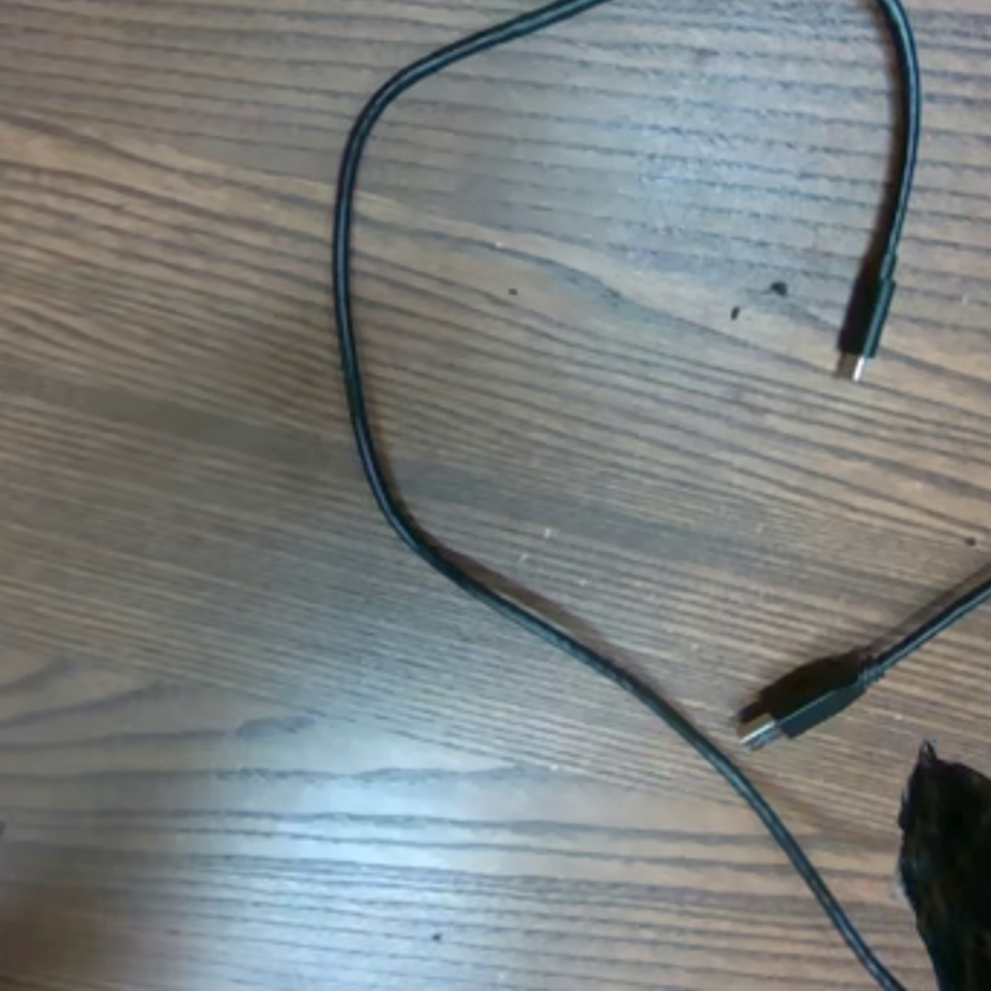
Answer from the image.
**Question:** teleop check: sideways distance from claw to the small plug at <810, 697>? (Unit: millimeters) Just the number. Count right as positive.
**Answer:** +112

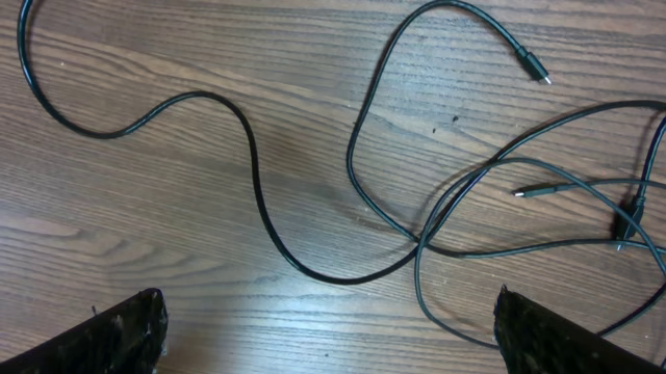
**Question:** teleop check: sideways distance from claw to the small plug at <531, 62>? (Unit: millimeters) Just the number. Count right as positive.
**Answer:** +150

